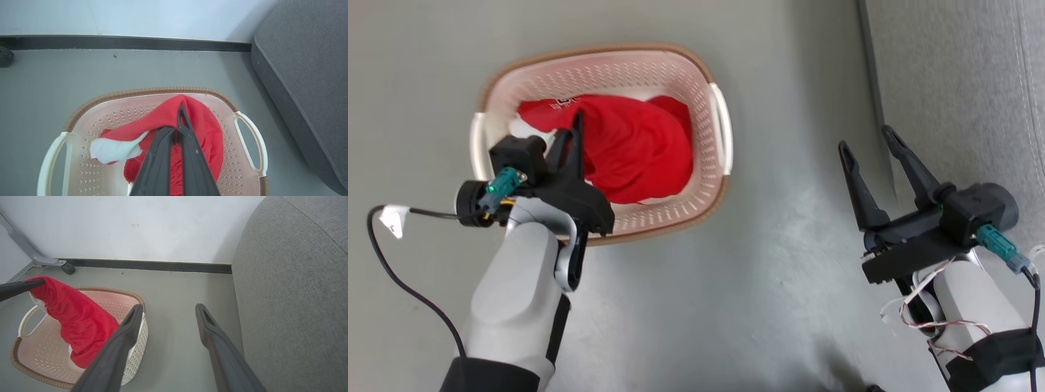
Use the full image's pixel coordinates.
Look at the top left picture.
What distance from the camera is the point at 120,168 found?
0.30 m

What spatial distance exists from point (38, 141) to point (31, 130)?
3.6cm

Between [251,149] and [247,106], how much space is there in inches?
5.76

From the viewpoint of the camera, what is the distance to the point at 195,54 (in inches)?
20.19

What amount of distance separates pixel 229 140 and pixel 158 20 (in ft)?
1.29

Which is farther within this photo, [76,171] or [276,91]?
[276,91]

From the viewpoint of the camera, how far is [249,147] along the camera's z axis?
1.300 ft

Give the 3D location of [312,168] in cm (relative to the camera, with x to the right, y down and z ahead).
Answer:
(39.0, 18.2, 34.7)

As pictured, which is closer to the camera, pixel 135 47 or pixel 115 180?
pixel 115 180

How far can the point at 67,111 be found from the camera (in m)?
0.33

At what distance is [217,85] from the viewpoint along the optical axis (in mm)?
471

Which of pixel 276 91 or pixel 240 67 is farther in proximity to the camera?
pixel 240 67

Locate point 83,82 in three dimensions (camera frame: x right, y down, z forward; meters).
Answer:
(-0.265, -0.066, 0.371)

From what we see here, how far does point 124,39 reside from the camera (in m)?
0.42

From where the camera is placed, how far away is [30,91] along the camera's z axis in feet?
1.07

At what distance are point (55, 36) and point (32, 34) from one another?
6.2cm

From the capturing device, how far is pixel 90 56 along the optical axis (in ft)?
1.35
